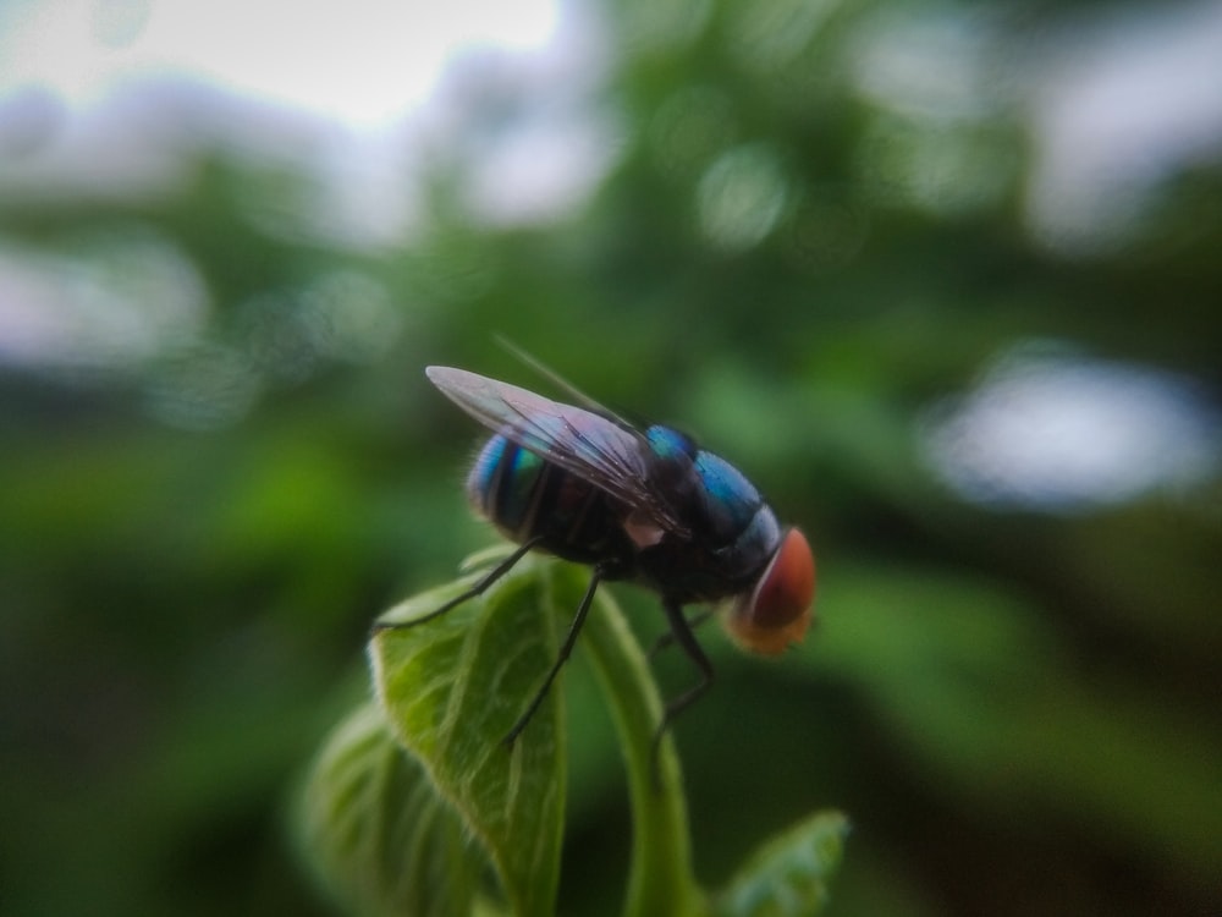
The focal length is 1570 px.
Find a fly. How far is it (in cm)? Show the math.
Location: (632, 521)
Edges: (427, 374), (808, 624)
Span in the image = √((808 - 427)² + (624 - 374)²) = 456 px
True span ≈ 1.1 cm
Distance from the camera = focal length · true span / span in the image = 1570 · 1.1 / 456 = 3.8 cm
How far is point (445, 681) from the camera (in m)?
0.030
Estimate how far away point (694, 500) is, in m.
0.039
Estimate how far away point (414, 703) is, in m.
0.030
